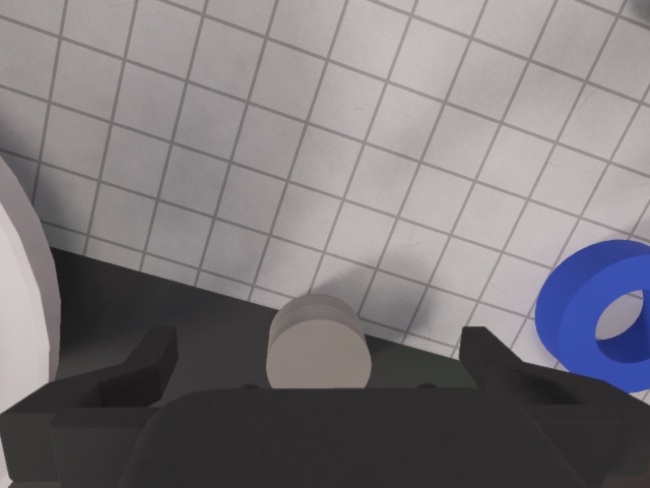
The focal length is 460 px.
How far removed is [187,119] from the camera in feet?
0.56

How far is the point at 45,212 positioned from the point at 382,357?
0.503ft

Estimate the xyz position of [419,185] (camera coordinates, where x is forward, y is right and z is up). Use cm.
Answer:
(18.3, 3.7, 2.3)

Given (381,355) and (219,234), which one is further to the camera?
(381,355)

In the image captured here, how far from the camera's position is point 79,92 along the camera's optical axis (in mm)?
164

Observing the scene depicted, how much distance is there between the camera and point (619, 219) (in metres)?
0.19

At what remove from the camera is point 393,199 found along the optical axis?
0.18 meters

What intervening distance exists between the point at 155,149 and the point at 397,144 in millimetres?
93

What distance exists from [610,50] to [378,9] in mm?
86

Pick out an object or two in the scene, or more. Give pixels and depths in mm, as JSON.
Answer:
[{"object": "cylinder", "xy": [317, 346], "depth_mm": 174}]

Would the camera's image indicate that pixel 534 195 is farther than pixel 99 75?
Yes

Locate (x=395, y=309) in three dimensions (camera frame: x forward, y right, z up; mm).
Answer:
(199, 30, -28)

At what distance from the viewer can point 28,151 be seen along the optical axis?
16.9cm

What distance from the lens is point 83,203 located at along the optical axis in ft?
0.58

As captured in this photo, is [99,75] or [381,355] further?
[381,355]

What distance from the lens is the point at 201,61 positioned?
6.46 inches

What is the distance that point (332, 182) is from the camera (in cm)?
18.1

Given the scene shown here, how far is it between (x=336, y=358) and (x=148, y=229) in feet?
0.30
